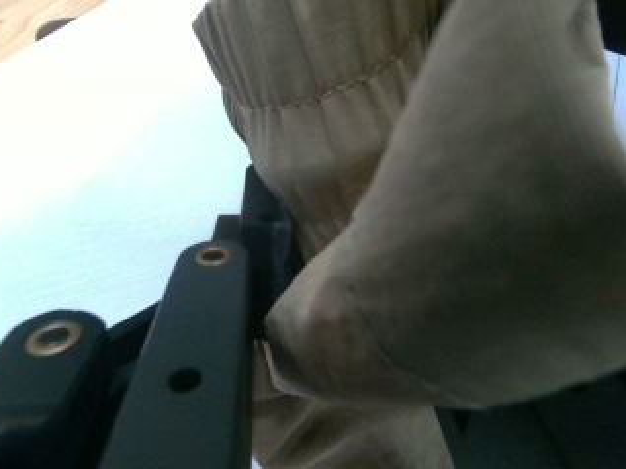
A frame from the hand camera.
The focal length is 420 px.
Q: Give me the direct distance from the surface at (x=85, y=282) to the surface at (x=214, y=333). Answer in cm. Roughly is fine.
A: Approximately 17 centimeters.
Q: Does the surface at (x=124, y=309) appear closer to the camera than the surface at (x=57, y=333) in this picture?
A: No.
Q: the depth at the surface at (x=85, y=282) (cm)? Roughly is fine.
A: Approximately 20 centimeters.
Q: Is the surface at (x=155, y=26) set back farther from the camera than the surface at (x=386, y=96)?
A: Yes.
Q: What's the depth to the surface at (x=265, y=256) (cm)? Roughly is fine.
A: Approximately 9 centimeters.
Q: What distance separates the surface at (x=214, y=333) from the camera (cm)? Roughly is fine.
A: Approximately 6 centimeters.
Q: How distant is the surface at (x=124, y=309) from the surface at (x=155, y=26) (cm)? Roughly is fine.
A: Approximately 25 centimeters.
